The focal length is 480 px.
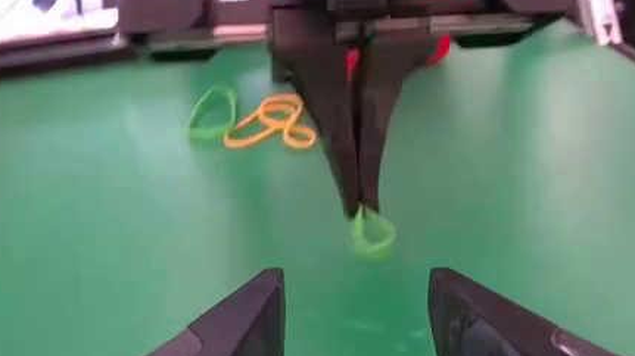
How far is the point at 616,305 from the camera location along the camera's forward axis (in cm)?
21.3

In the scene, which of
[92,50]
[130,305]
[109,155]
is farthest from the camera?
[92,50]

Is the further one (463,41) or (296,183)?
(296,183)

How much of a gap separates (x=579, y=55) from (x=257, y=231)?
32.5 cm

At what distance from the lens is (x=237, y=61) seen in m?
0.46

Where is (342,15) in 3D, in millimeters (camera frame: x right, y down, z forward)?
(10, -62, 187)

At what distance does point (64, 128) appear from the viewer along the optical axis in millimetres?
387

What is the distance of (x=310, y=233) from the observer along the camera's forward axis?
267mm

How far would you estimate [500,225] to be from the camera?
260mm

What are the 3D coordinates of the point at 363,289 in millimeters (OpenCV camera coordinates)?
(22, 55, 232)

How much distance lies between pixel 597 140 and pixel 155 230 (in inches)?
11.29

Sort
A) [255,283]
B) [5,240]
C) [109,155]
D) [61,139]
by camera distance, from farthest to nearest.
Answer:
[61,139] → [109,155] → [5,240] → [255,283]

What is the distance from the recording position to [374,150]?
20.8 cm

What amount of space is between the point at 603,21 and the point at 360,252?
345mm

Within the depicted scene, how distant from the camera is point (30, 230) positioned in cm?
28.8

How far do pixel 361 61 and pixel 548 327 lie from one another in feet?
0.48

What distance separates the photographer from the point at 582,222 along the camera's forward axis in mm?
256

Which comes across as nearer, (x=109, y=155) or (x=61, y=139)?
(x=109, y=155)

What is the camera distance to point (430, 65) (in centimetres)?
42.2

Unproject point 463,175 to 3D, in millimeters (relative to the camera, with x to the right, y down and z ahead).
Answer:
(90, -1, 297)

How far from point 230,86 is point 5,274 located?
0.23m

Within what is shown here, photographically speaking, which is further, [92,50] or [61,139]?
[92,50]

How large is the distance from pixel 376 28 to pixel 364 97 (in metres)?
0.03
